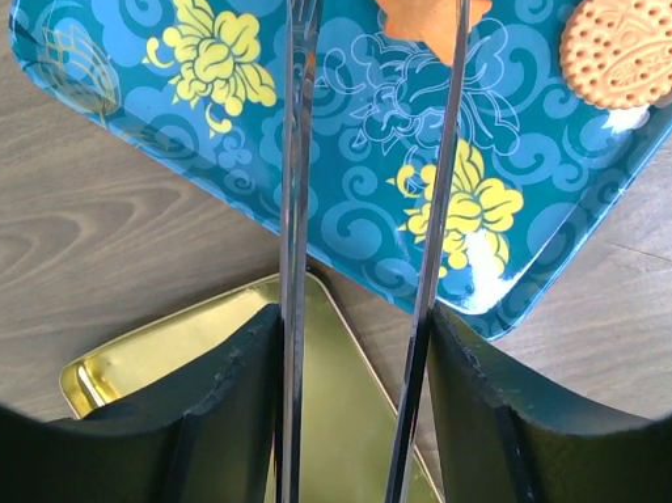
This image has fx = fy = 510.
Operator: From the camera's point of view, is point column 671, row 459 or the round orange biscuit at column 629, row 22 farther away?
Robot: round orange biscuit at column 629, row 22
Operator: Is distance camera to point column 113, row 442 smaller than 10 cm? (Y/N)
Robot: Y.
Operator: Judge whether point column 600, row 322 lies more than 50 cm away from the camera. (Y/N)
Robot: N.
Operator: How much more distant from the viewpoint is point column 493, row 283 than point column 443, row 423, in cm? Digits only.
Robot: 11.3
Operator: Estimate depth: point column 545, row 326. Give it in cm. Digits only.
Robot: 23.6
